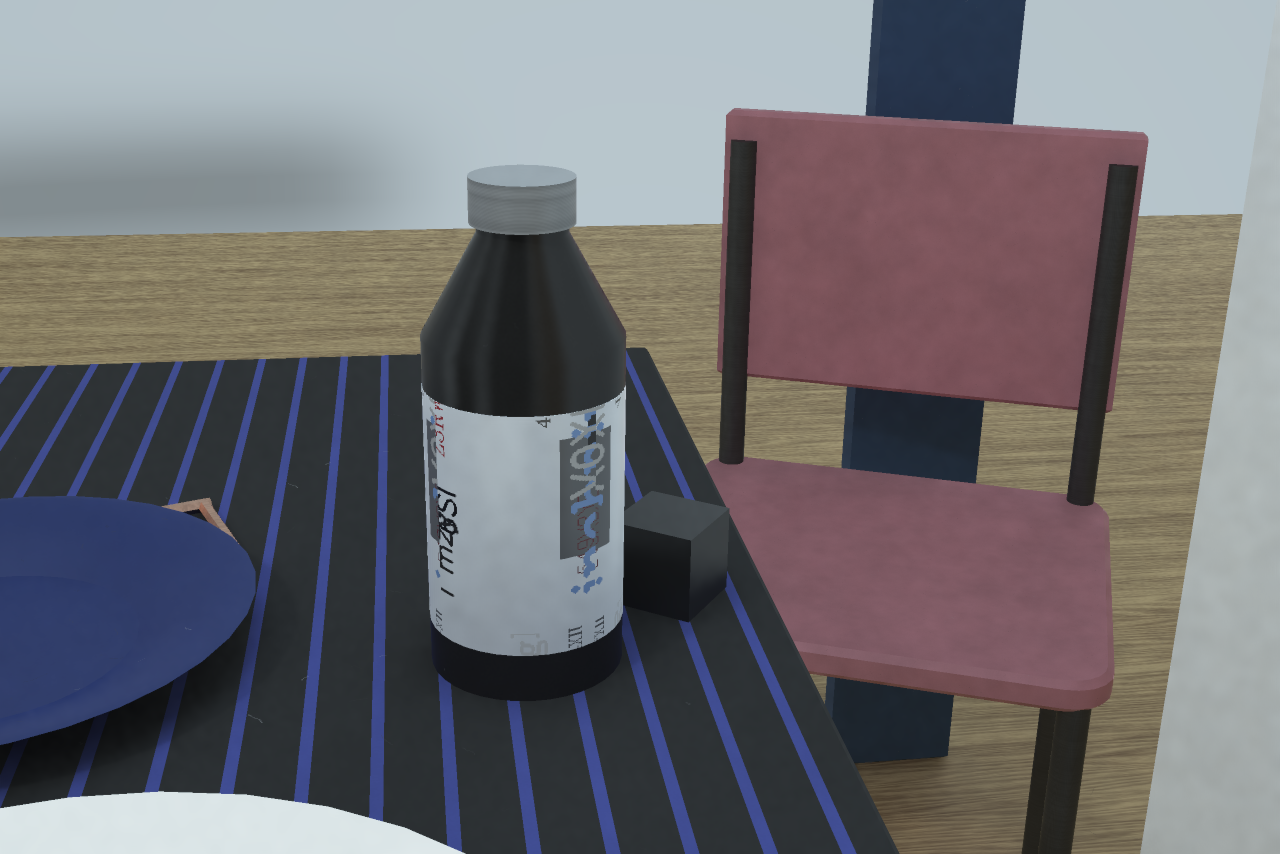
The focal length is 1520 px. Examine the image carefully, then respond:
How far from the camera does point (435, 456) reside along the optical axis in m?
0.427

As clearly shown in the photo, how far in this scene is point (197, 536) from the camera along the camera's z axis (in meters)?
0.506

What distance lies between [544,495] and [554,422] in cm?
2.1

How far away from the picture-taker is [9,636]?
464 mm

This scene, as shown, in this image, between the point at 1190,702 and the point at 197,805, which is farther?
the point at 1190,702

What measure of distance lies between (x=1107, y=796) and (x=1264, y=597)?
3.969ft

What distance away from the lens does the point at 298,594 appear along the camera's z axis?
502 mm

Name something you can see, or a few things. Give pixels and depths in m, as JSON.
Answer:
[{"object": "block", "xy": [674, 555], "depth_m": 0.482}]

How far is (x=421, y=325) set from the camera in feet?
12.224

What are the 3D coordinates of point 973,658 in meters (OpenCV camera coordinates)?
(0.285, 0.198, 1.297)

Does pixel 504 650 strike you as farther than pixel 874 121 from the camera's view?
No

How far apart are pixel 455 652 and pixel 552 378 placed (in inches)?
3.62

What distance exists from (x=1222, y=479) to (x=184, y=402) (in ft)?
1.773

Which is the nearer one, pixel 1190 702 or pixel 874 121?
pixel 1190 702

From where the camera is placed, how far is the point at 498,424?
0.411m

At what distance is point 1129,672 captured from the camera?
2.196 m

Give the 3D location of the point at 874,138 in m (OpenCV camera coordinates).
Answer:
(0.239, -0.294, 1.545)

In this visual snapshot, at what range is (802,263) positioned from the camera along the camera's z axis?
1610 mm
